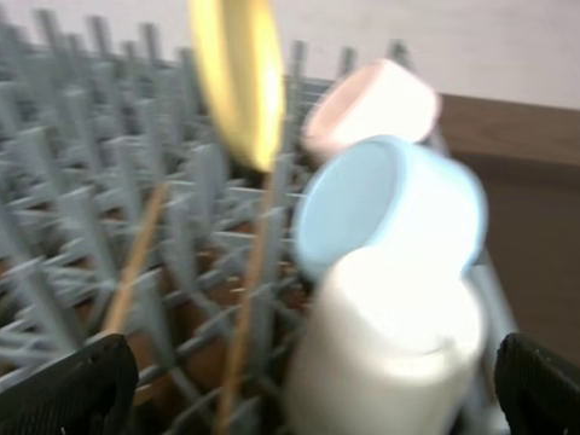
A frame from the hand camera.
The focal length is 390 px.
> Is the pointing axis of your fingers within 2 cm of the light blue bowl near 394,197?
No.
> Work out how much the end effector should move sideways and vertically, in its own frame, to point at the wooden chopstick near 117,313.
Left 8.5 cm / down 4.3 cm.
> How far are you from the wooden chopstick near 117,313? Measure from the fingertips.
roughly 11.7 cm
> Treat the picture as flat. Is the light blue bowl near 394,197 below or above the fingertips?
Above.
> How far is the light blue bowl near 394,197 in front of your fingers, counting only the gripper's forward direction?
Approximately 11.1 cm.
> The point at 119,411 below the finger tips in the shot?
Yes.
